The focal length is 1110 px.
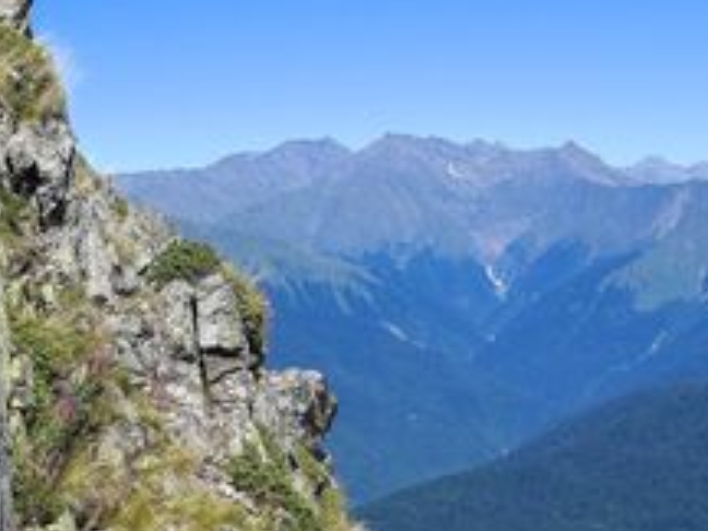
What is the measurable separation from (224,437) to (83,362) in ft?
15.1

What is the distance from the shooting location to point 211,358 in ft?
72.2

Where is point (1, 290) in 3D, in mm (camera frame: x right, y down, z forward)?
(-4916, 332, 15217)

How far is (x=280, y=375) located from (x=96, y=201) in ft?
21.3

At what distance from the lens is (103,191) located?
78.3 ft

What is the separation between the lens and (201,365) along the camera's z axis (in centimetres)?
2160

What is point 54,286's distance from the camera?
709 inches

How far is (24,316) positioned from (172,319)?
5518 millimetres

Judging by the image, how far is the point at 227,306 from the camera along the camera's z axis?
22.8 meters

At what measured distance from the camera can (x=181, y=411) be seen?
19291 mm

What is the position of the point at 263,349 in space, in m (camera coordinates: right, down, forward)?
(-2.05, 1.80, 24.73)

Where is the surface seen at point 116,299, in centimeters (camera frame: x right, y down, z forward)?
(-431, 60, 1986)

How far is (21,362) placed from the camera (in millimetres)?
14239

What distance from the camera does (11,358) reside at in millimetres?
14047

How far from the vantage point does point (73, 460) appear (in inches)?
558
